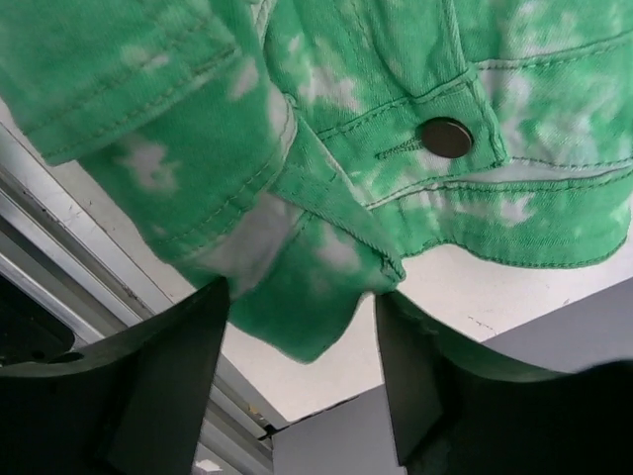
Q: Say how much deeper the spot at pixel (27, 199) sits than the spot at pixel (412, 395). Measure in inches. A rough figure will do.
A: The distance from the camera to the spot at pixel (27, 199) minus the distance to the spot at pixel (412, 395) comes out to 3 in.
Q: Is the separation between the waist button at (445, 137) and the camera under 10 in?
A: Yes.
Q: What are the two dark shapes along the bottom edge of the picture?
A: Gripper fingers
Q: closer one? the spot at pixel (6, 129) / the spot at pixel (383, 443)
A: Of the two, the spot at pixel (6, 129) and the spot at pixel (383, 443), the one nearest the camera is the spot at pixel (6, 129).
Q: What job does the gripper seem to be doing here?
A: Handling a garment
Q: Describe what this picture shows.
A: A green and white mottled denim garment with a dark button lies on a white surface, with two dark gripper fingers reaching in at the bottom of the view.
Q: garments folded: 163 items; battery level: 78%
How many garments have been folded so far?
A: So far, 163 items have been folded.
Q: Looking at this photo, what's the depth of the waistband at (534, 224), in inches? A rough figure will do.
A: In this image, the depth of the waistband at (534, 224) is roughly 6 in.
